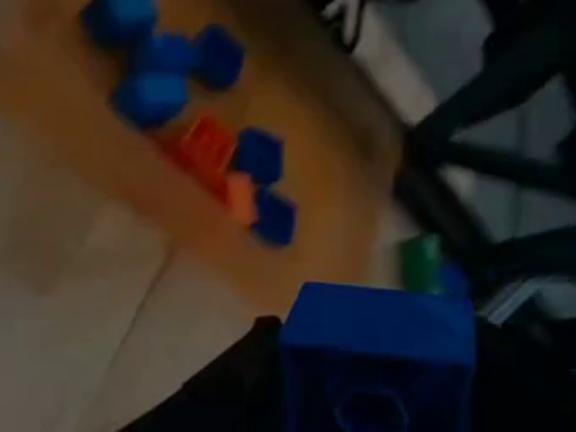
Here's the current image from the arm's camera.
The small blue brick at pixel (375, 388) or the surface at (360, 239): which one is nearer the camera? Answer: The small blue brick at pixel (375, 388) is in front.
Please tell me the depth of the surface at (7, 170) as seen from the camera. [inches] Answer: 12 in from the camera.
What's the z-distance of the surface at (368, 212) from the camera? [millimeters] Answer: The depth is 422 mm.
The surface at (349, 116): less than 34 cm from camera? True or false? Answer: False
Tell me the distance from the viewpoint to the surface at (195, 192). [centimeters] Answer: It's about 30 cm away.
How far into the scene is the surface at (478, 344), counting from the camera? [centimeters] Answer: Around 9 cm.
